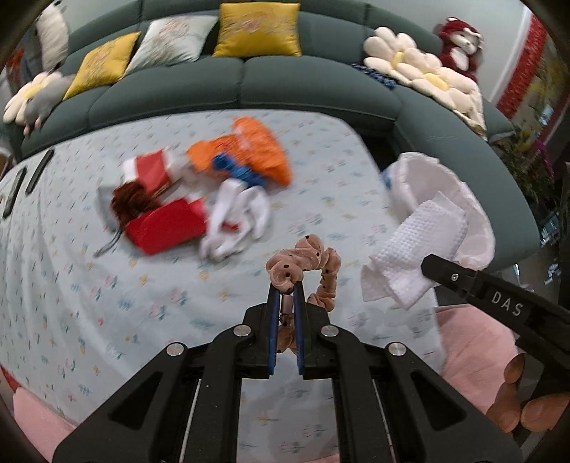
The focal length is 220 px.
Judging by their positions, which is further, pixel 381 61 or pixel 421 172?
pixel 381 61

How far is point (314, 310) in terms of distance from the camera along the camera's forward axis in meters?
0.088

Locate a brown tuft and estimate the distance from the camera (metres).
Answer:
(132, 203), 0.219 metres

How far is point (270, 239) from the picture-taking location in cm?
26.4

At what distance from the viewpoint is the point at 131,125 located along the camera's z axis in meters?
0.373

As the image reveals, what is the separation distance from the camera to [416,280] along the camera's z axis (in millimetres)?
156

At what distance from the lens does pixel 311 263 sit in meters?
0.125

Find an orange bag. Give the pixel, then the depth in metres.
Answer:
(249, 150), 0.283 metres

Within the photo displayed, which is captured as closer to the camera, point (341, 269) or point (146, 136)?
point (341, 269)

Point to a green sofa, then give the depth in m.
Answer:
(249, 82), 0.684 m

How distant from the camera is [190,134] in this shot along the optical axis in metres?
0.364

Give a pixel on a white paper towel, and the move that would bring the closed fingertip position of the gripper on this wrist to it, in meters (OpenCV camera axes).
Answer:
(410,256), offset (0.102, -0.014, 0.028)

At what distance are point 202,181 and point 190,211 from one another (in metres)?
0.103

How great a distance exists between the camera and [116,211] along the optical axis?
0.724 ft

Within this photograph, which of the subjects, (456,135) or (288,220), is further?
(456,135)

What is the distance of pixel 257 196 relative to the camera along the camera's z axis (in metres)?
0.282

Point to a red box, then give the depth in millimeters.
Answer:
(167, 228), 217 millimeters

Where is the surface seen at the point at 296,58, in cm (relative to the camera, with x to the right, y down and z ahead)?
(5.3, -84.3, 82.1)

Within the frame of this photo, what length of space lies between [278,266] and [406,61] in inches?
61.41

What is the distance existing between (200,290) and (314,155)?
0.280 metres

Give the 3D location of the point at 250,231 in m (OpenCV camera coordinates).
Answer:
(-0.044, 0.000, 0.266)

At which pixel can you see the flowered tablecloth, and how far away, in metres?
(107, 285), 0.197 metres

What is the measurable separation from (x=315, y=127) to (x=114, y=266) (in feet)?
1.410
